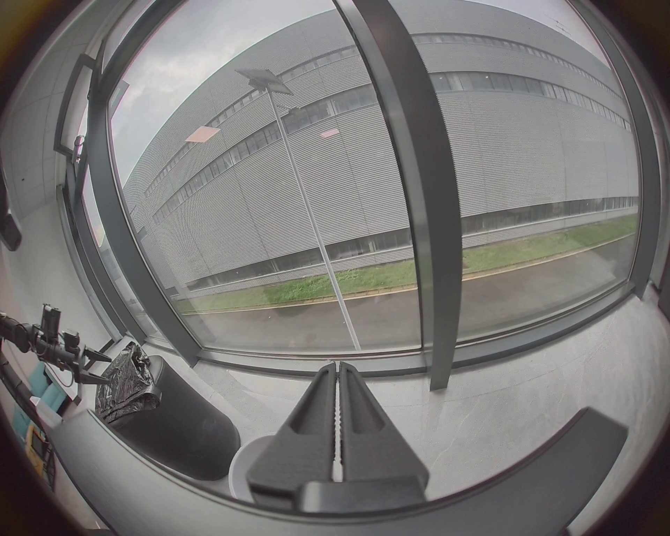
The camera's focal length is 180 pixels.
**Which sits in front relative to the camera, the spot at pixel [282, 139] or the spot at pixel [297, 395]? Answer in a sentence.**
That's the spot at pixel [282, 139].

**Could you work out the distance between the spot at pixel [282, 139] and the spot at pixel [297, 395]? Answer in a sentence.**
My estimate is 92.0 centimeters.

